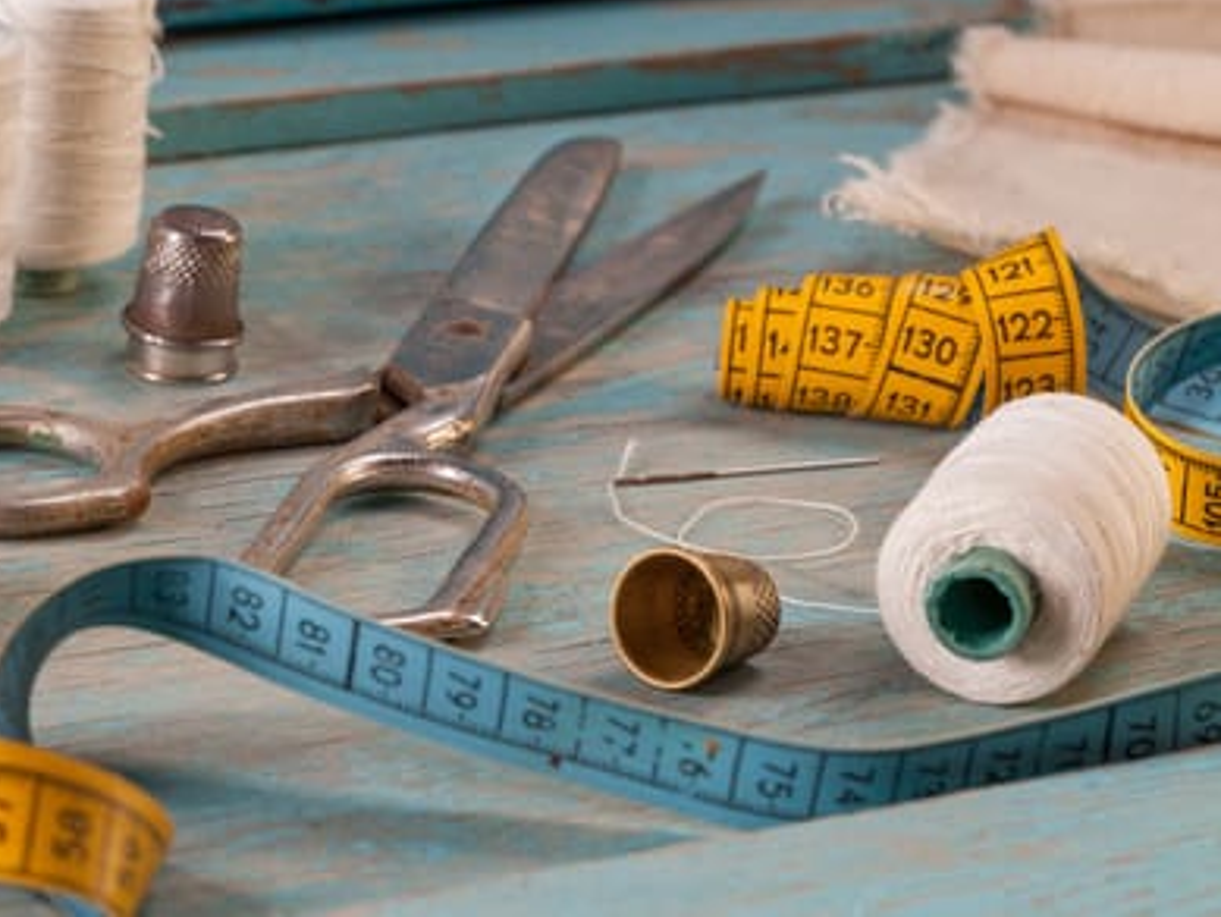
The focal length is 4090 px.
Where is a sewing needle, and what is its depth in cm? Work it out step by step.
Pixel: (748, 469)
Edge pixels: (616, 482), (877, 460)
Span in the image = √((877 − 616)² + (482 − 460)²) = 262 px
Real span ≈ 4.2 cm
Depth = focal length × real span ÷ span in the image = 4090 × 4.2 ÷ 262 = 65.6 cm
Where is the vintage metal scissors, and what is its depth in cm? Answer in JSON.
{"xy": [371, 409], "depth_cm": 64.8}
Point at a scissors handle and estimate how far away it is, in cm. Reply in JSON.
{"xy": [111, 453], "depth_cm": 62.4}
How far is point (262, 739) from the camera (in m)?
0.570
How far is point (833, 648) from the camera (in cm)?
60.4
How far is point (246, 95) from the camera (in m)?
0.772
